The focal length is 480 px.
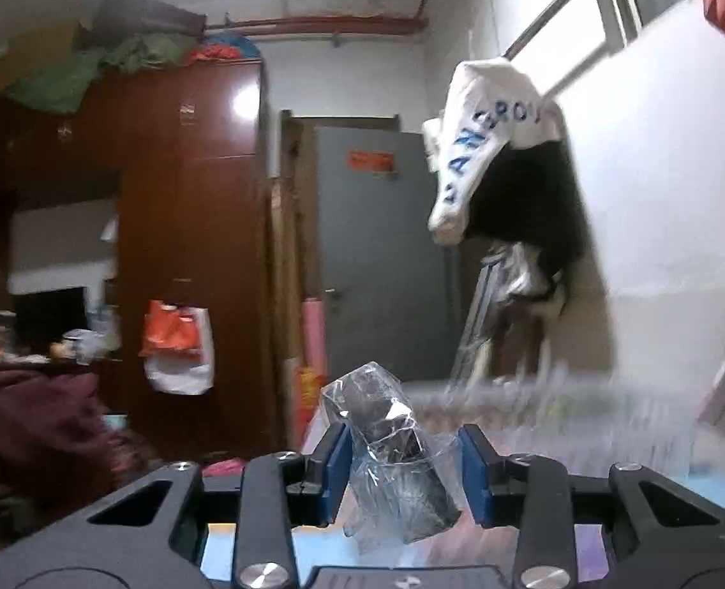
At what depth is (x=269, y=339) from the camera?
2472 millimetres

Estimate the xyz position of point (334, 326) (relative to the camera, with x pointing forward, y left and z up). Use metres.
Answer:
(2.710, 0.163, -0.181)

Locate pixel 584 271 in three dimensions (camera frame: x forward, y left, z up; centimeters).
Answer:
(134.6, -67.7, 7.8)

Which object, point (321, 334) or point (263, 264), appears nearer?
point (263, 264)

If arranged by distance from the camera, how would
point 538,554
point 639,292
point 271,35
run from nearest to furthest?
point 538,554 → point 639,292 → point 271,35

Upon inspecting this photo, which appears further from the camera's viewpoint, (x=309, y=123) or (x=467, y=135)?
(x=309, y=123)

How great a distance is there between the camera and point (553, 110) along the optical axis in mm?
1451

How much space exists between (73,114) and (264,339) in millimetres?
1760

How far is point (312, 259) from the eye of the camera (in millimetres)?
2762

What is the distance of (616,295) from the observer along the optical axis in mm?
1183

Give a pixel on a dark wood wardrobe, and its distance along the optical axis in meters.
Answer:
[168,232], 2.306 meters

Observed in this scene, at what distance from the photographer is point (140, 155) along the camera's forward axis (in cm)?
229.5

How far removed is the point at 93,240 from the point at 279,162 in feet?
4.344

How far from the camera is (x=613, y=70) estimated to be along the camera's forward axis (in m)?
1.092

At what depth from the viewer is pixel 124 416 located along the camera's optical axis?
7.282 feet

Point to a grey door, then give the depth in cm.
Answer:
[378, 251], 276.2 cm

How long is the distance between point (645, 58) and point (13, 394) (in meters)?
1.638

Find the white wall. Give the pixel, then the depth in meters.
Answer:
(642, 161), 1.030 meters

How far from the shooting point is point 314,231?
8.991ft

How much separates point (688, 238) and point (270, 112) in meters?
2.689
